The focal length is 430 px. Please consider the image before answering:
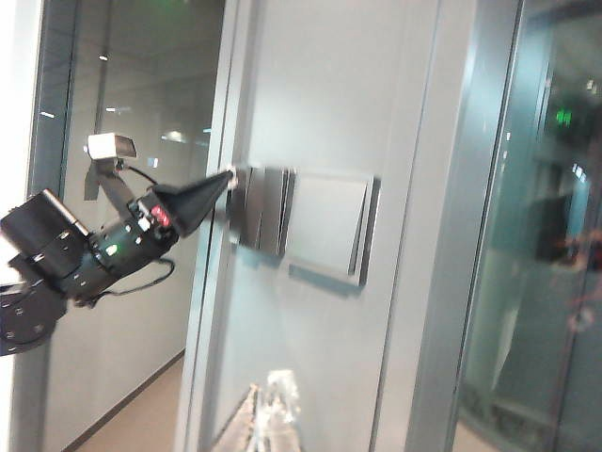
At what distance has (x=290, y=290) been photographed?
410mm

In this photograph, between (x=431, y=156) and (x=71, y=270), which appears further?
(x=71, y=270)

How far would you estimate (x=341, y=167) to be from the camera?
1.210 ft

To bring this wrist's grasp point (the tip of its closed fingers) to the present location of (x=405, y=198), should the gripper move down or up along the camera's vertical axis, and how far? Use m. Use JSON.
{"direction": "up", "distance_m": 0.057}

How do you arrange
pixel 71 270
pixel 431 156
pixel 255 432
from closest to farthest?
pixel 255 432, pixel 431 156, pixel 71 270

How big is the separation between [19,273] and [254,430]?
0.422 m

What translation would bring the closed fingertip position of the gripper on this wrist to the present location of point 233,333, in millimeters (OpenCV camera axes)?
(-71, 83, 377)

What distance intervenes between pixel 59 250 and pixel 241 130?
21.9 centimetres

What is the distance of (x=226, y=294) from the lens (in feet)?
1.594

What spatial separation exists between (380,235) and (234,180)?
7.88 inches

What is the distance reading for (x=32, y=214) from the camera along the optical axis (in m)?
0.405

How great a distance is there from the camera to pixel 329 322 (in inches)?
14.72

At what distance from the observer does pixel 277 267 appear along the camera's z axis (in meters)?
0.424

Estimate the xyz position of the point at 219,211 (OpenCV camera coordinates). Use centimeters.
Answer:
(-9.9, -1.5, 48.7)

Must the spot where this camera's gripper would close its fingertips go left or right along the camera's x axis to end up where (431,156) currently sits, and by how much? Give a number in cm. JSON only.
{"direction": "right", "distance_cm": 9.8}

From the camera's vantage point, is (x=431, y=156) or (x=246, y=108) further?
(x=246, y=108)

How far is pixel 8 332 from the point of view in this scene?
0.395 meters

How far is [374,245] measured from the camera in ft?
1.101

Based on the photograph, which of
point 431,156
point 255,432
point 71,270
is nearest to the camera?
point 255,432

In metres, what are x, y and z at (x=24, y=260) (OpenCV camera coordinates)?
(-0.265, 0.034, 0.404)

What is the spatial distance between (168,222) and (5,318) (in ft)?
0.550

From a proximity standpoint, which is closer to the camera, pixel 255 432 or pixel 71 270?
pixel 255 432

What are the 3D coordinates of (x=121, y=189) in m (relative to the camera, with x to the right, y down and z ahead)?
(-0.181, -0.034, 0.420)

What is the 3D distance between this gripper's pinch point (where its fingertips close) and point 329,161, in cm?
30.0

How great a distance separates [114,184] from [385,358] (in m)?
0.302

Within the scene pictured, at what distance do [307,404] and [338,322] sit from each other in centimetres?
8.9

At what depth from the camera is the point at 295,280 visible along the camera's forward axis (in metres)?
0.404
